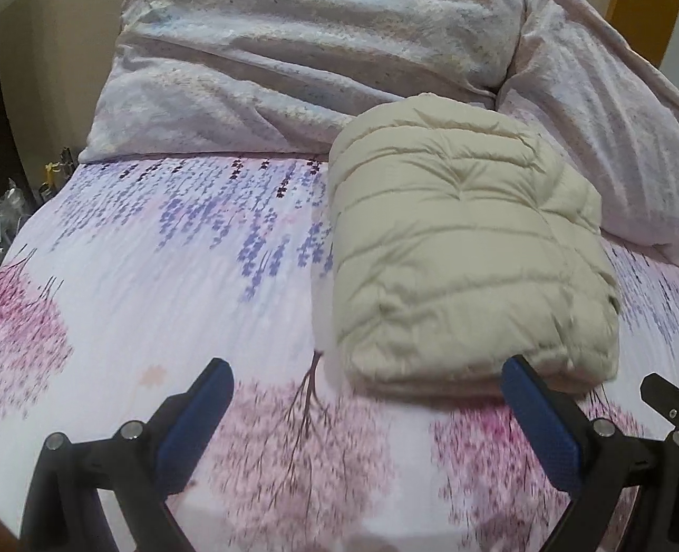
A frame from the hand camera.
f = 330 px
Let me know the depth of point (540, 349). Tell me briefly. Answer: Close to 171 millimeters.
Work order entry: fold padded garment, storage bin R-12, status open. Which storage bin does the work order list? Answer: Bin R-12
How much distance separates the camera from the floral bed sheet at (170, 270)? Tell me briefly. Answer: Roughly 270 millimeters from the viewpoint.
Which is closest to the camera between point (521, 54) and point (403, 350)? Tell me briefly. Answer: Point (403, 350), it seems.
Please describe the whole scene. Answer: A folded, cream quilted item that looks like a puffer jacket lies on a bed covered with a sheet printed with pink trees and purple blossoms. Pale, patterned fabric is piled along the back of the bed. Dark gripper fingers with blue pads reach in from the bottom of the view.
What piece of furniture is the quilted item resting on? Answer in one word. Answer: Bed
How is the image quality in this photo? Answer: The picture is a little soft and grainy, with dim indoor lighting.
